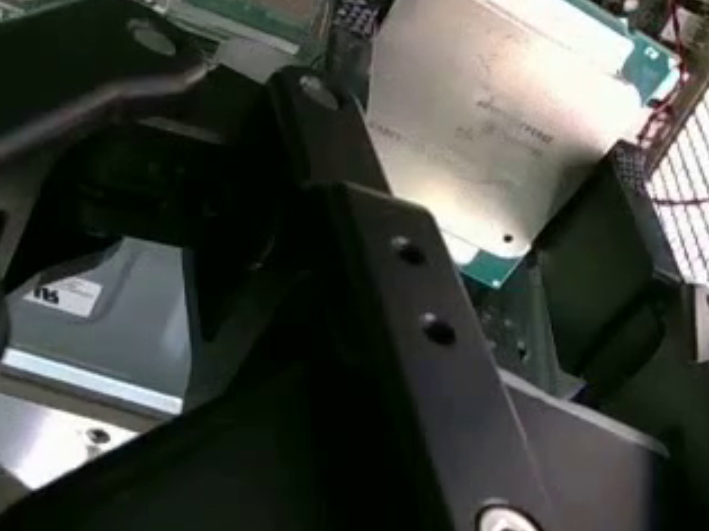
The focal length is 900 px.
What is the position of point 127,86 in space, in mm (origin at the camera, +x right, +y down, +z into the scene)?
(-25, -20, 99)

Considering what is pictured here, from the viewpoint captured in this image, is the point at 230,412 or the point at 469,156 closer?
the point at 230,412

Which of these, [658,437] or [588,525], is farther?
[658,437]

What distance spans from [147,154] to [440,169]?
6.1 cm

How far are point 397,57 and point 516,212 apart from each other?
0.035 metres

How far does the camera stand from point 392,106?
0.490ft

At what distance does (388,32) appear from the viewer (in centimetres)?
14.2

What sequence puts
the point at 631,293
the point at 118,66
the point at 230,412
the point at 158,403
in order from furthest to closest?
the point at 158,403, the point at 631,293, the point at 118,66, the point at 230,412

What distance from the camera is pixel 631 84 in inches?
5.76

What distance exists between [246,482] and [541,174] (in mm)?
96

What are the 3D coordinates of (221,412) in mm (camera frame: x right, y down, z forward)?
(-11, 13, 77)

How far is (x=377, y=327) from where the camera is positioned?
0.264ft

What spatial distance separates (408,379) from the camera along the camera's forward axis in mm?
76

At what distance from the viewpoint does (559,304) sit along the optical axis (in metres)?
0.150

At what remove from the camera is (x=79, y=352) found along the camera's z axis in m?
0.282

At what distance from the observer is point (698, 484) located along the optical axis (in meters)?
0.092

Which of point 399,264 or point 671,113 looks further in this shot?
point 671,113

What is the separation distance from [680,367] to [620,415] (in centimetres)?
1.2

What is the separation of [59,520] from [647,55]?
0.393 feet

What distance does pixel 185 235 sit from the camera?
0.115 meters

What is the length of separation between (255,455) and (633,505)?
0.040 meters

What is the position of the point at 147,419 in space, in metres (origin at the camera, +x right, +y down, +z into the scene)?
(-0.062, 0.046, 0.273)

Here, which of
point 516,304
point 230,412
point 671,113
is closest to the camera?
point 230,412
